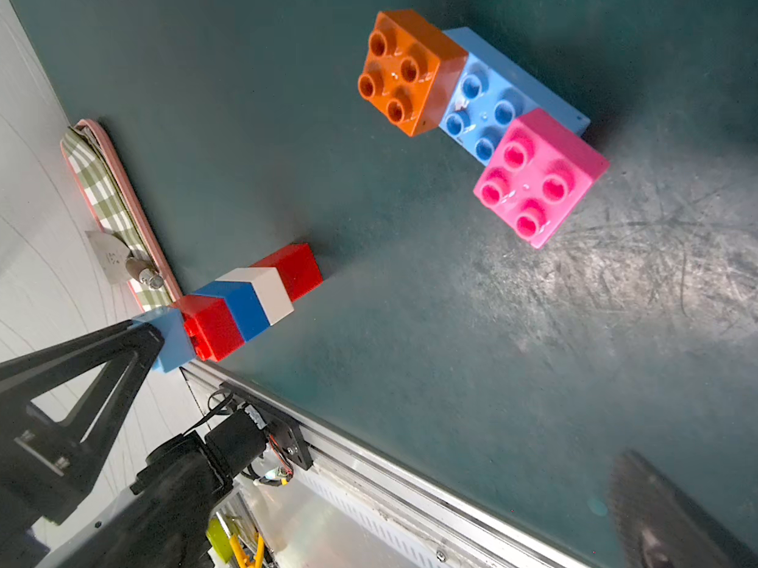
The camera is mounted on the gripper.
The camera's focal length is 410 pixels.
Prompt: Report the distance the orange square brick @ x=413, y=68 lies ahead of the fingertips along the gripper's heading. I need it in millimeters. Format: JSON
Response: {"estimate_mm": 102}

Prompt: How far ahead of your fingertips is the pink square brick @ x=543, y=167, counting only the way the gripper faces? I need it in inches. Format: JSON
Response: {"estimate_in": 2.8}

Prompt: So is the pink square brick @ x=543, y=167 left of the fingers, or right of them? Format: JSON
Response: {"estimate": "right"}

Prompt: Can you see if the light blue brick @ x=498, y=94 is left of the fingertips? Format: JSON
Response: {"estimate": false}

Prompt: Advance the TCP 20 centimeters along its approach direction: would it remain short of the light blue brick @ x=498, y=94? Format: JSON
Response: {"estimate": false}

